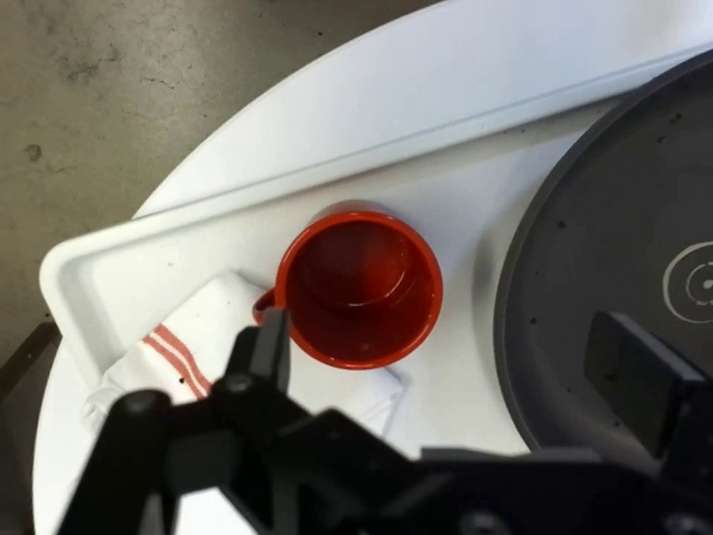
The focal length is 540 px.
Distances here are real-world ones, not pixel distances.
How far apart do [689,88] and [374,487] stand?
339 millimetres

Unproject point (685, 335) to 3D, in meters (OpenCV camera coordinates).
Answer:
(0.227, 0.047, 0.387)

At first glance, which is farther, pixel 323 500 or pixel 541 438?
pixel 541 438

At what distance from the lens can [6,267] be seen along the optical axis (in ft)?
4.017

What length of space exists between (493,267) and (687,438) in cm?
28.9

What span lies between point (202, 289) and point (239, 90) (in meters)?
0.812

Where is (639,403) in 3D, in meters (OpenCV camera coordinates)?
(0.070, 0.034, 0.139)

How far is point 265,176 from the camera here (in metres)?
0.368

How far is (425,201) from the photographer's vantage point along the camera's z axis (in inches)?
14.61

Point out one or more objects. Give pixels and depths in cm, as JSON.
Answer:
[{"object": "empty cup", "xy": [360, 297], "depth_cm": 38.0}, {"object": "tray", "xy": [119, 267], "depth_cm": 38.4}, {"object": "pan", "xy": [601, 185], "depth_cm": 35.6}]

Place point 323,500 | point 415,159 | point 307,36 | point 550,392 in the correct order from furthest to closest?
point 307,36 → point 550,392 → point 415,159 → point 323,500

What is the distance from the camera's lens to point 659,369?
0.429ft

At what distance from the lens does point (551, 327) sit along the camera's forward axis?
38.5 centimetres

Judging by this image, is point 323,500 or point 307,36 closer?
point 323,500

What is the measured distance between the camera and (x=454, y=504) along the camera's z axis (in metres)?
0.076

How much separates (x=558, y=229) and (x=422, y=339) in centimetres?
12.7

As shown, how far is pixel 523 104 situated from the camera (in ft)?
1.082

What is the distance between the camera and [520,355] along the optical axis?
0.378 metres
